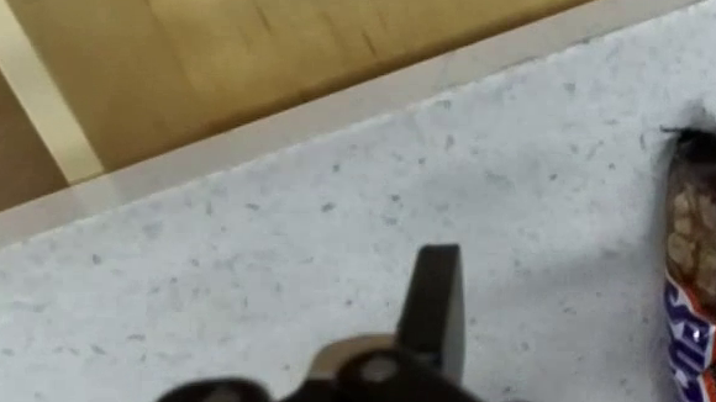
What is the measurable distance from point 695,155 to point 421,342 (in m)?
0.10

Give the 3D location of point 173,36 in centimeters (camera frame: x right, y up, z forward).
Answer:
(-7.1, 6.5, 37.5)

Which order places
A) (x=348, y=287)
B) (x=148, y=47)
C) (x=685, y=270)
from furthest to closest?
(x=148, y=47), (x=348, y=287), (x=685, y=270)

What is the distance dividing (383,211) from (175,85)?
0.17 meters

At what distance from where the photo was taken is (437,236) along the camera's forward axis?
0.23 m

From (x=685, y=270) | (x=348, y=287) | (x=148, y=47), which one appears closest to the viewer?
(x=685, y=270)

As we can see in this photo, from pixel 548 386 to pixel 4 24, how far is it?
0.618ft

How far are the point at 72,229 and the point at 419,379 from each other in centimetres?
14.7

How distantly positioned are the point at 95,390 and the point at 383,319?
0.257 feet

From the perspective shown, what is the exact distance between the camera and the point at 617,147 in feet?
0.69

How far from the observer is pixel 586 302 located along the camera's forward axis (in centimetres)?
22.8

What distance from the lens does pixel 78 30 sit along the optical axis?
0.32 meters

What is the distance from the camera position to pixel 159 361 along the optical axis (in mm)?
250

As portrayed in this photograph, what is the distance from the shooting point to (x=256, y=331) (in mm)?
243

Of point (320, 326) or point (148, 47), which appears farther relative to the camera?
point (148, 47)

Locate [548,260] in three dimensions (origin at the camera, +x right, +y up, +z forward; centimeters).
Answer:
(4.8, -1.5, 22.4)

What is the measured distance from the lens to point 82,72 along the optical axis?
30.8 centimetres

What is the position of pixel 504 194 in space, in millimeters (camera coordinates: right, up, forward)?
(36, 2, 218)

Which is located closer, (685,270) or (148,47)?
(685,270)

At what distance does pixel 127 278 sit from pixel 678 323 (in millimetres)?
136

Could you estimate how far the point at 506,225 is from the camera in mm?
222

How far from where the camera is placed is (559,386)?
0.24 metres

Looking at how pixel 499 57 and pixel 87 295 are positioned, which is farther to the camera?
pixel 87 295
